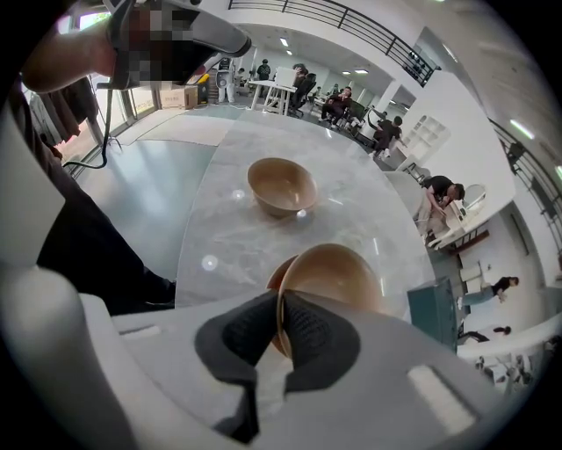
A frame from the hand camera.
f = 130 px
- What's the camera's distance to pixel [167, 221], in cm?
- ~84.3 cm
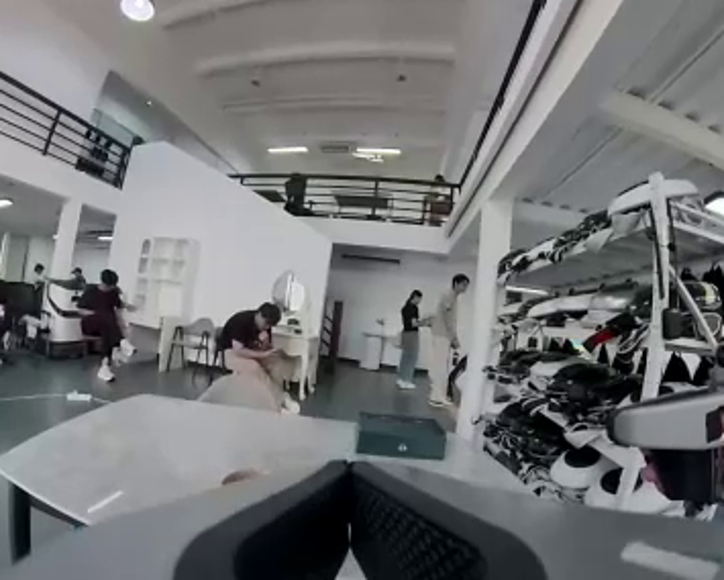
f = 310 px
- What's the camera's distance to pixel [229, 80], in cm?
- ~634.6 cm
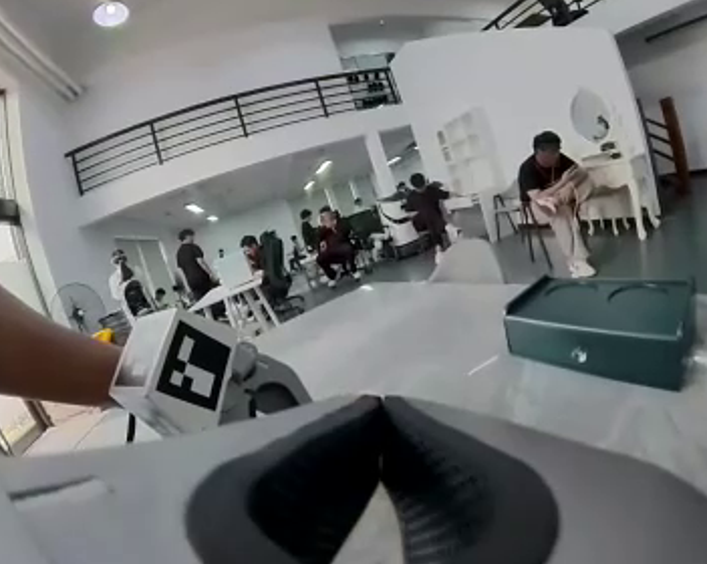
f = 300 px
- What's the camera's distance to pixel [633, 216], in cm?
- ~236.2 cm
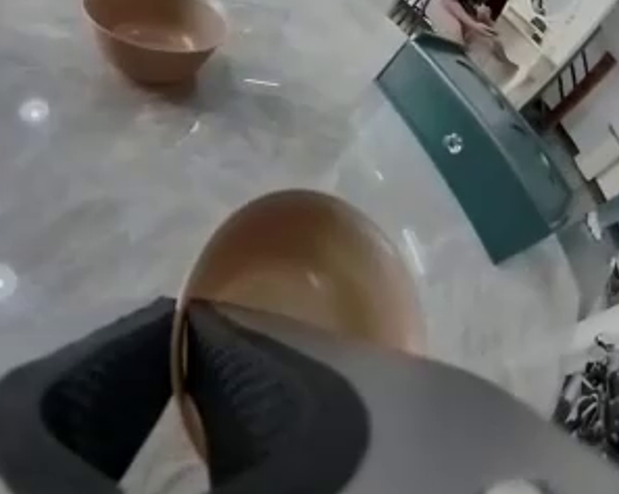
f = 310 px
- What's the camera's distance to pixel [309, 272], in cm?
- ~16.1 cm
